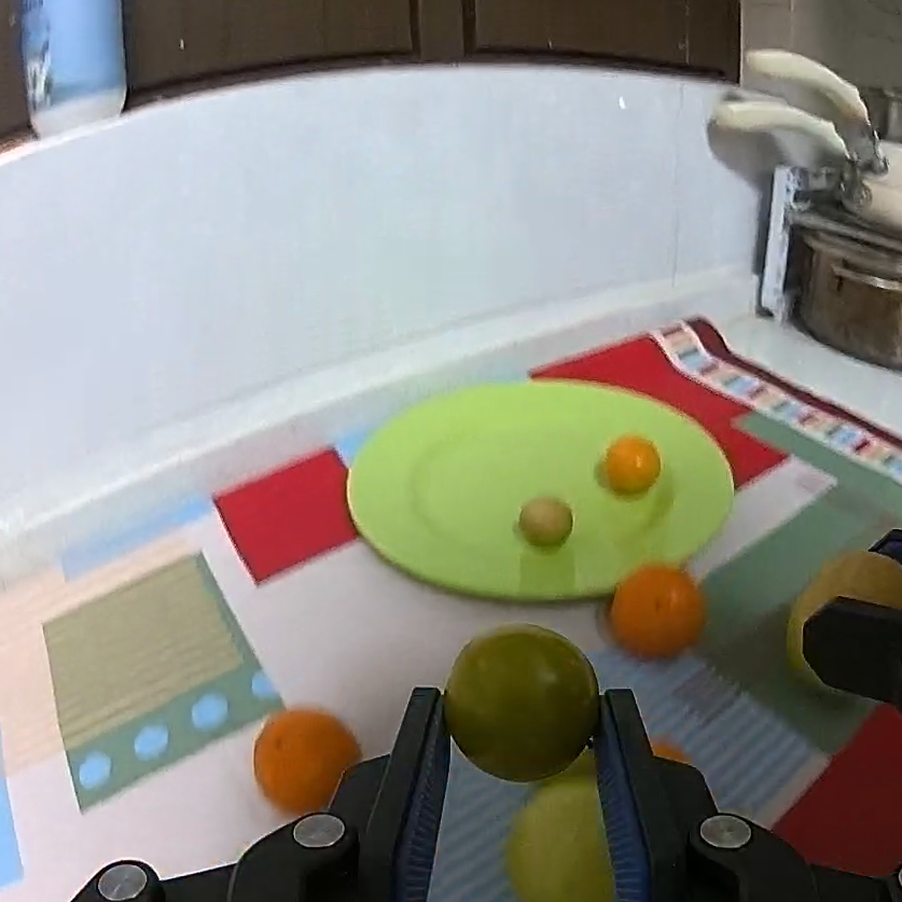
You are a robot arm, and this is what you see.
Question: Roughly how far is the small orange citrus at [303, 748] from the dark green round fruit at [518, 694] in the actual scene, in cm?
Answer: 13.8 cm

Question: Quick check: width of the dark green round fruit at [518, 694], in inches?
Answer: 1.0 in

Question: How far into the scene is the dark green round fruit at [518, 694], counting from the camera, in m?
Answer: 0.106 m

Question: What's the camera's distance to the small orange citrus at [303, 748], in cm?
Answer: 21.2 cm

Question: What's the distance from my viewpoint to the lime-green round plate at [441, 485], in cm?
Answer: 38.5 cm

